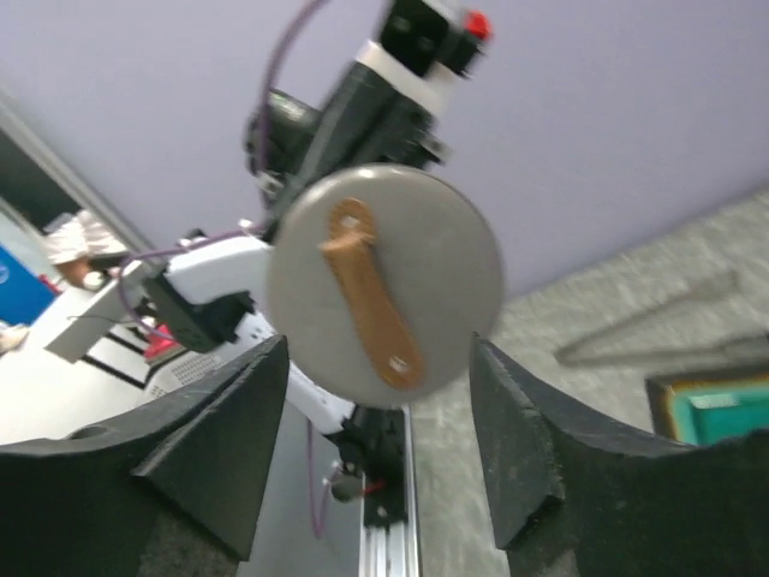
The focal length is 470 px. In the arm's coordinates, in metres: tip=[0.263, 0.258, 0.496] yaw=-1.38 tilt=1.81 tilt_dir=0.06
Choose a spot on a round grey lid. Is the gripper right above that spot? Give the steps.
Round grey lid: pixel (436, 259)
Going straight down, the gripper lands: below the picture
Gap right in the picture ~ 0.020 m
Gap up in the picture ~ 0.054 m
Picture right, in the arm's axes = (cos(yaw), sin(yaw)) = (cos(-1.38), sin(-1.38)) = (0.190, -0.982)
Picture up, in the arm's axes = (-sin(yaw), cos(yaw)) = (0.982, 0.190)
Move = gap right * picture right + gap up * picture up = 0.020 * (0.190, -0.982) + 0.054 * (0.982, 0.190) = (0.057, -0.009) m
New position = tip + move = (0.263, 0.258) + (0.057, -0.009) = (0.320, 0.249) m
Length of the move = sqrt(0.057**2 + (-0.009)**2) = 0.058 m
Lined up (within 0.02 m)? 0.058 >= 0.02, so no
